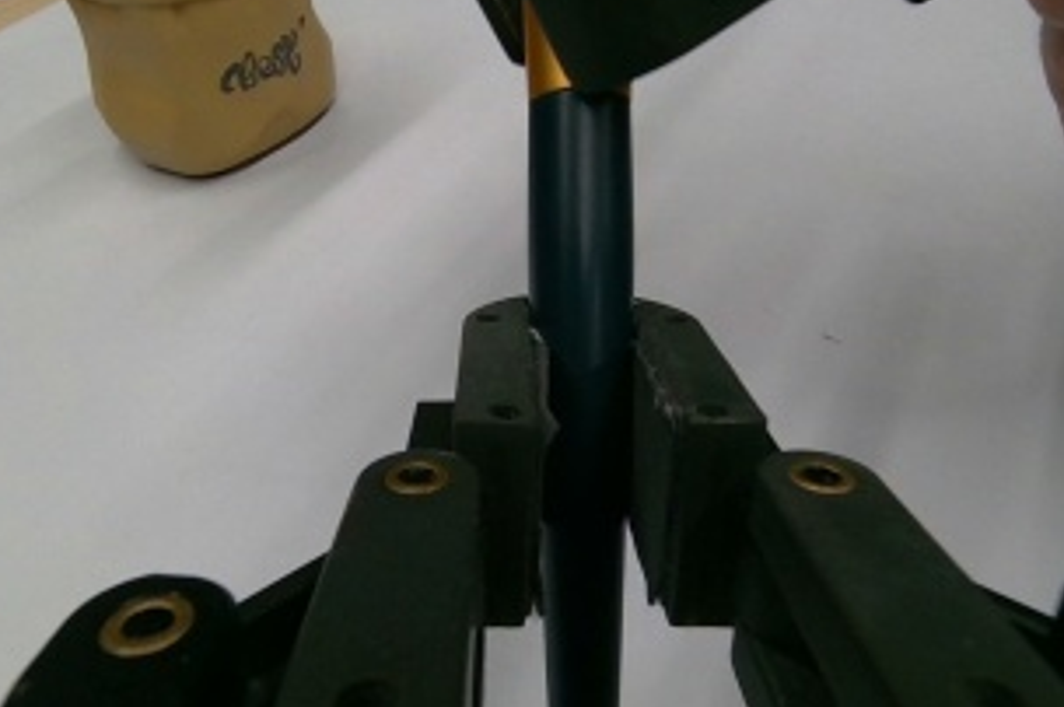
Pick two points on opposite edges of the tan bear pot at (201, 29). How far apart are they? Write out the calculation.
True size ≈ 7.8 cm
Edges: (89, 59), (330, 59)
Size in the image = 330 − 89 = 241 px
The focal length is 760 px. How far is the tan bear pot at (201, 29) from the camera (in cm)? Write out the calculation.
Distance from the camera = focal length × true size / size in the image = 760 × 7.8 / 241 = 24.6 cm
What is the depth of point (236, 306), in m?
0.224
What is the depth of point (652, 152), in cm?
27.1
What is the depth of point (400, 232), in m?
0.244
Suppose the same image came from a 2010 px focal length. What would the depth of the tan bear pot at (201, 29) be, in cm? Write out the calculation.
Distance from the camera = focal length × true size / size in the image = 2010 × 7.8 / 241 = 65.1 cm
